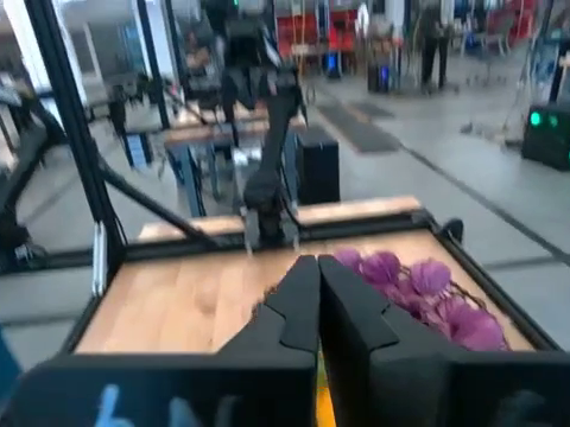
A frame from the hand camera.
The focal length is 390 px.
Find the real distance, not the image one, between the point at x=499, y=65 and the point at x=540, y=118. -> 248 cm.
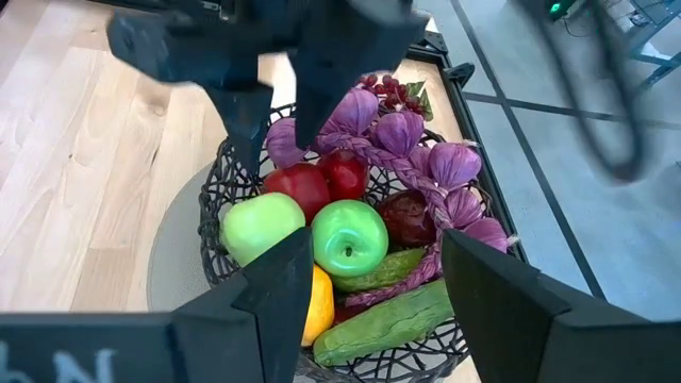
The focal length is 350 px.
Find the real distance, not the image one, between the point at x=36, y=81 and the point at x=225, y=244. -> 35 cm.
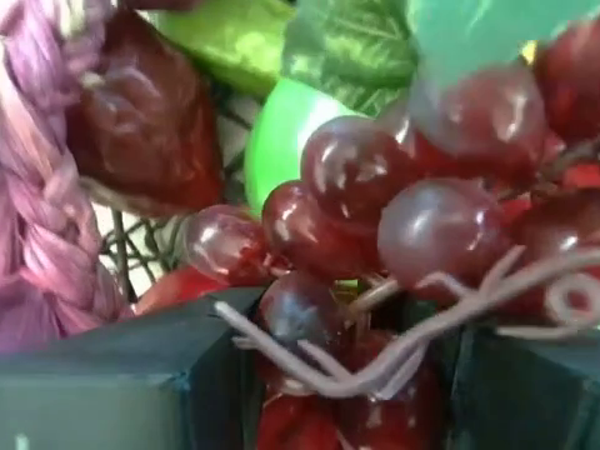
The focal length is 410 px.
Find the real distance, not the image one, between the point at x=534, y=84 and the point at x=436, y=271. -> 3 cm.
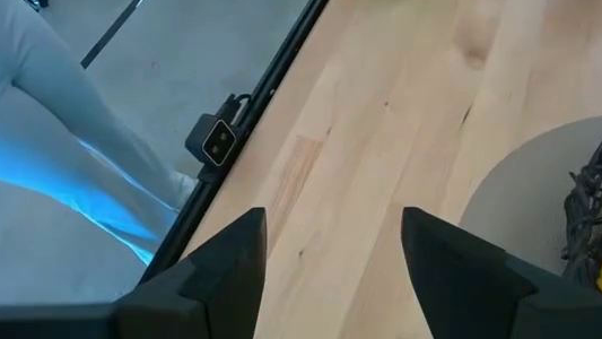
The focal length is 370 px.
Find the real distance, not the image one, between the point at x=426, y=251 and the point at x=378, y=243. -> 27 cm.
